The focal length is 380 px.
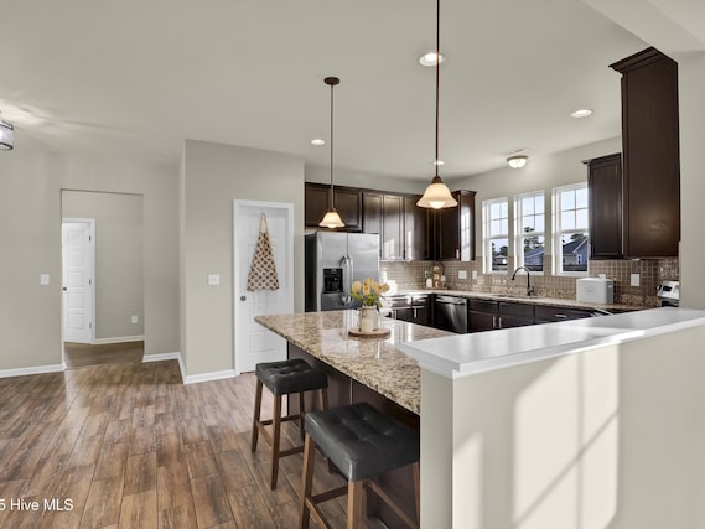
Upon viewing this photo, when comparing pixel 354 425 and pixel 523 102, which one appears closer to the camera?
pixel 354 425

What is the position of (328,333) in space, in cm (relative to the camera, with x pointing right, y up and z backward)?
(-15, -43, -235)

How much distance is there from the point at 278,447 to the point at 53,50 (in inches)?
114

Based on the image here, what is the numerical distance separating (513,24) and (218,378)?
4263mm

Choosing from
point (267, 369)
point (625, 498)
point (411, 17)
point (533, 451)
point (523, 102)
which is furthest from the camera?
point (523, 102)

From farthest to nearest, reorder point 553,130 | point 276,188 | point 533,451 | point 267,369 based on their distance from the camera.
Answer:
point 276,188 > point 553,130 > point 267,369 > point 533,451

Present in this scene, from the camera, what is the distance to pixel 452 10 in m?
2.07

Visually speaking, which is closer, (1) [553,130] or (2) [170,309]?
(1) [553,130]

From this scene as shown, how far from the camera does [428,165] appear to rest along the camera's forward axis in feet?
17.8

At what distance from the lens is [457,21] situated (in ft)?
7.12

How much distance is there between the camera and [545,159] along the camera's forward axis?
193 inches

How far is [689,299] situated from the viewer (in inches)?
70.7

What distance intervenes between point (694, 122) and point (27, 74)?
4.14 metres

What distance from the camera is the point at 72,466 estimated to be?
8.27 ft

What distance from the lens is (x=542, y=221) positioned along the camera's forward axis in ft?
16.4

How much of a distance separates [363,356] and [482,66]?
2189 mm

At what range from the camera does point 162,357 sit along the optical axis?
209 inches

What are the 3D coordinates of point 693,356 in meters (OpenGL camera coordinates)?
(1.45, -0.39, -1.61)

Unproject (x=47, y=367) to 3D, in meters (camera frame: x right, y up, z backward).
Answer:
(-3.72, -1.25, -4.68)

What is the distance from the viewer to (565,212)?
4.71m

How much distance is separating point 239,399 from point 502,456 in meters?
3.21

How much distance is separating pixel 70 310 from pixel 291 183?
4597mm

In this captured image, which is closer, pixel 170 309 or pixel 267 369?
pixel 267 369
